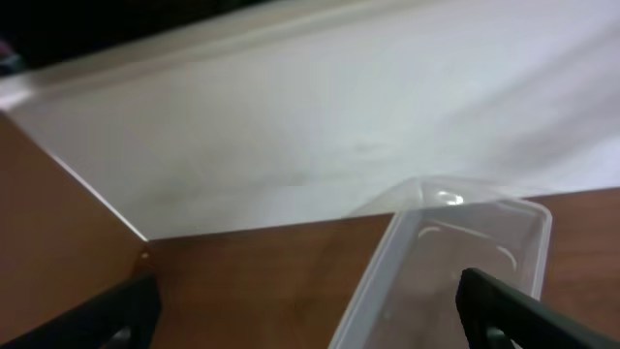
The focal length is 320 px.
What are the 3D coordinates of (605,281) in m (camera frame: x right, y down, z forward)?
(0.402, 0.145, 0.425)

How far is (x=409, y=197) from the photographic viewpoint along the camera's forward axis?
0.559m

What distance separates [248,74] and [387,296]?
0.387 metres

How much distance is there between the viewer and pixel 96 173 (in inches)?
22.19

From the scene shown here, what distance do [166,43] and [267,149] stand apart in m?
0.200

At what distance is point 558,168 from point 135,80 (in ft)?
2.108

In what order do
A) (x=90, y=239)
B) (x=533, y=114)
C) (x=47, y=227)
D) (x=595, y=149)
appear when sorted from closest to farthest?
(x=533, y=114)
(x=595, y=149)
(x=47, y=227)
(x=90, y=239)

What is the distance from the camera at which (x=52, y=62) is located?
0.434 meters

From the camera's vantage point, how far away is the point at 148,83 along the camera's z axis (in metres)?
0.426

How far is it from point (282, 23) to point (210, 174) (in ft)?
0.944

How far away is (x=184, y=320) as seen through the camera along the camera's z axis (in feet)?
1.819

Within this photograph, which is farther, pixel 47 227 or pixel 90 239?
pixel 90 239

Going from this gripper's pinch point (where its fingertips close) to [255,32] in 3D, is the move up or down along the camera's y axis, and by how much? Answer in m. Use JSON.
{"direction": "up", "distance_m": 0.203}

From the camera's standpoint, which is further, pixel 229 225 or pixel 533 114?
pixel 229 225

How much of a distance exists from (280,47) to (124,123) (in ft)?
0.910

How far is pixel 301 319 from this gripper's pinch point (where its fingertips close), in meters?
0.452

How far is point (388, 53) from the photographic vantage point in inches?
14.83

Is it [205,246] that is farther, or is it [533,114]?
[205,246]

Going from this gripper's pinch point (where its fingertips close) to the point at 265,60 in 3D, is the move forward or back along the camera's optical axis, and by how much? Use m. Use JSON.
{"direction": "forward", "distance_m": 0.298}

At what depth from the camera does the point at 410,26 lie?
1.156 feet

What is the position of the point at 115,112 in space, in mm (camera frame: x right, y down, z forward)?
(-291, -93, 465)

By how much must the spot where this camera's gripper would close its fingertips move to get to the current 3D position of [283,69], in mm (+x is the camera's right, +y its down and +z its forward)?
(-35, -168, 305)

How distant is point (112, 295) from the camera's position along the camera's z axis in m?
0.075

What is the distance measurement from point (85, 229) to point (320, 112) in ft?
1.611

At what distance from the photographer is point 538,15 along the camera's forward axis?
33.6 cm

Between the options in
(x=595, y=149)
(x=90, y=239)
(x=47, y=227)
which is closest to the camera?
(x=595, y=149)

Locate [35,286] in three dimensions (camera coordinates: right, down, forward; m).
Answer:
(-0.432, 0.174, 0.487)
